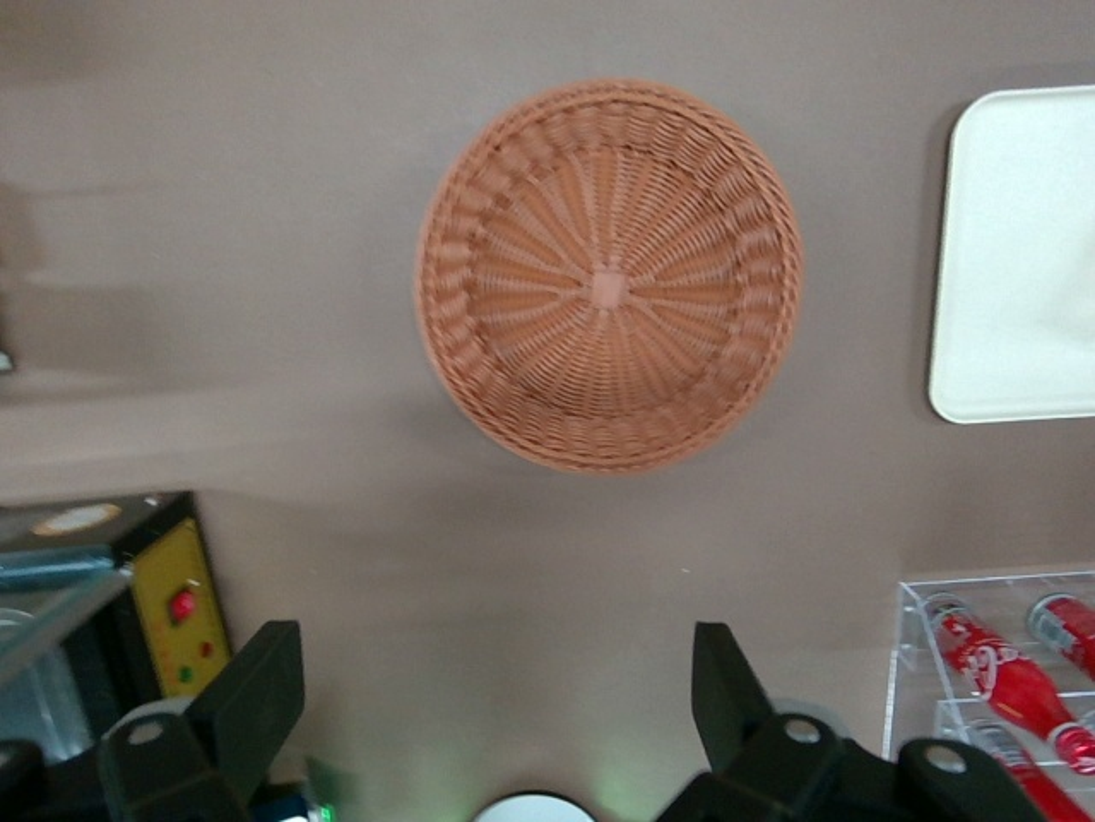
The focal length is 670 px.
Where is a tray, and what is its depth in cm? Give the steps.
Pixel: (1017, 256)
Opposite edges: (1011, 91), (1011, 420)
Size in the image = 420 - 91 = 329 px
True size ≈ 26.7 cm
Depth = focal length × true size / size in the image = 670 × 26.7 / 329 = 54.4 cm
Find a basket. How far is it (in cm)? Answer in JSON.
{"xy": [611, 274], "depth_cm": 54.2}
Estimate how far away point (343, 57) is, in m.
0.513
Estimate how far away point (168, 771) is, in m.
0.095
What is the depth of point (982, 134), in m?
0.521
